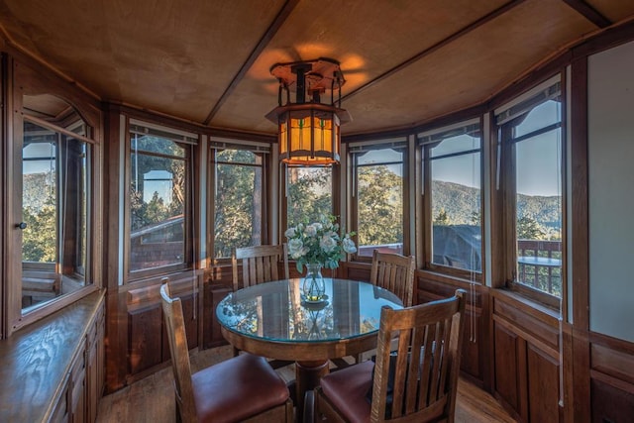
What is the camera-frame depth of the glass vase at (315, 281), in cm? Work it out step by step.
Edge pixels: (314, 263), (314, 303)
True size across the line of sight ~ 29.4 cm
Apparent size = 303 - 263 = 40 px
Focal length ~ 310 px
Depth = focal length * true size / apparent size = 310 * 29.4 / 40 = 227.8 cm
